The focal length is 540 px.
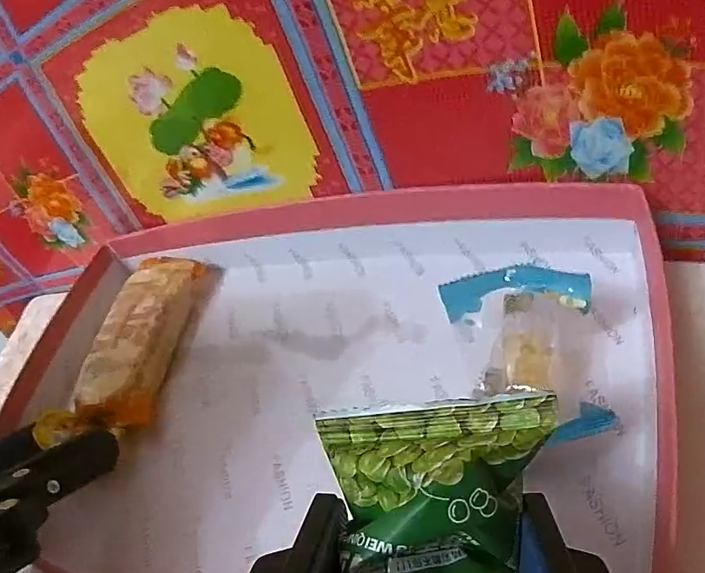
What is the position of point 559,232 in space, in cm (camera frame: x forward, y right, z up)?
(19.7, 8.0, 2.3)

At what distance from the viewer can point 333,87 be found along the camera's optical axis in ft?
0.625

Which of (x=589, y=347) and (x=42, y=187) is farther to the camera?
(x=42, y=187)

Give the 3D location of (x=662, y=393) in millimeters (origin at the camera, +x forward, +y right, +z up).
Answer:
(125, 84, -27)

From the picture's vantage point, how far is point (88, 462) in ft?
0.604

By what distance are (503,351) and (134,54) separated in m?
0.188

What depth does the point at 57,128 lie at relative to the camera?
9.39 inches

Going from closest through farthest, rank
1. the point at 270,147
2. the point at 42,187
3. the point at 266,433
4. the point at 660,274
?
the point at 660,274
the point at 266,433
the point at 270,147
the point at 42,187

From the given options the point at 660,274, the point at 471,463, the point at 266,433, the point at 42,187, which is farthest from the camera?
the point at 42,187

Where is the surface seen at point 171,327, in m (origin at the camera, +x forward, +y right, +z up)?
(0.243, -0.086, -0.017)

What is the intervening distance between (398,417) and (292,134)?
5.51 inches

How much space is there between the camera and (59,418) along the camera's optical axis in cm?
20.8

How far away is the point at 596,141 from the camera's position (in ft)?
0.564

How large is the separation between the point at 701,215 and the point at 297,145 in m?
0.164

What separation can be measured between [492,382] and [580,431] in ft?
0.116

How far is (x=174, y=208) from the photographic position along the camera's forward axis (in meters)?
0.264

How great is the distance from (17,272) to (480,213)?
34.6 centimetres

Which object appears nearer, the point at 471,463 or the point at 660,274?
the point at 471,463

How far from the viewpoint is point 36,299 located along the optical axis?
0.368 m

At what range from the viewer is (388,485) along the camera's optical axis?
0.335ft

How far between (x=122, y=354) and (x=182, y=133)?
10.1cm

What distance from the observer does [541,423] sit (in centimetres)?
10.0

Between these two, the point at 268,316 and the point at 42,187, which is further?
the point at 42,187
